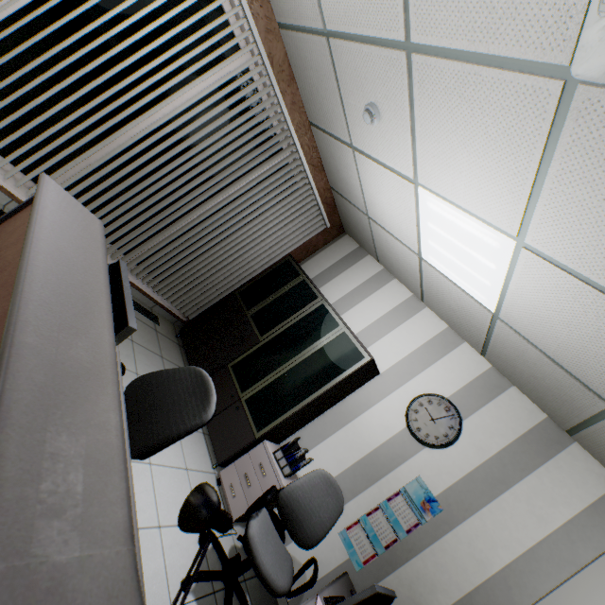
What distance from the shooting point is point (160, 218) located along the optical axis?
367 centimetres

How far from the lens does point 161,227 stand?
3.73m

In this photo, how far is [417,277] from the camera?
382cm

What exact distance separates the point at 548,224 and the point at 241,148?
3195 mm

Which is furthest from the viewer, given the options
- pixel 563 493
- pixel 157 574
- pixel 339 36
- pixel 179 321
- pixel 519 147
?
pixel 179 321

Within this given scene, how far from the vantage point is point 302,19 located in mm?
2646

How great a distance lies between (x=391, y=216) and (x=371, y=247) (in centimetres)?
122

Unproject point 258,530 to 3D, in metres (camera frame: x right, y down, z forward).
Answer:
(-0.34, 1.77, 2.34)

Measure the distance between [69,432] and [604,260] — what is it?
2364mm

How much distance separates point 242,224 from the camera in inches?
166

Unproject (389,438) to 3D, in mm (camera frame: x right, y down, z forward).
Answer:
(999, 1550, 3457)

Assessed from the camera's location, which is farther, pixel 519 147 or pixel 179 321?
pixel 179 321

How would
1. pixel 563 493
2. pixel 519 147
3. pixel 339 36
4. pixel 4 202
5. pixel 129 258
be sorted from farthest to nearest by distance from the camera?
pixel 129 258 > pixel 4 202 > pixel 563 493 > pixel 339 36 > pixel 519 147

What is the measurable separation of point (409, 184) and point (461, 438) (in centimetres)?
266

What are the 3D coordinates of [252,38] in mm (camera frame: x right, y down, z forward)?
(-498, -2649, 3033)

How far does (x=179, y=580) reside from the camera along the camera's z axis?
220cm

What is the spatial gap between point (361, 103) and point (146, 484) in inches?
145

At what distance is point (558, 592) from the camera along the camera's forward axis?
8.00ft

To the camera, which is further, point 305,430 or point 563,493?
point 305,430

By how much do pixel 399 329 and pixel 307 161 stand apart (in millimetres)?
2652

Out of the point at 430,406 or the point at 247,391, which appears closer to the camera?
the point at 430,406

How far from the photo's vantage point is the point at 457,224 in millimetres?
2475

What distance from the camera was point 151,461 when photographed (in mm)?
2670
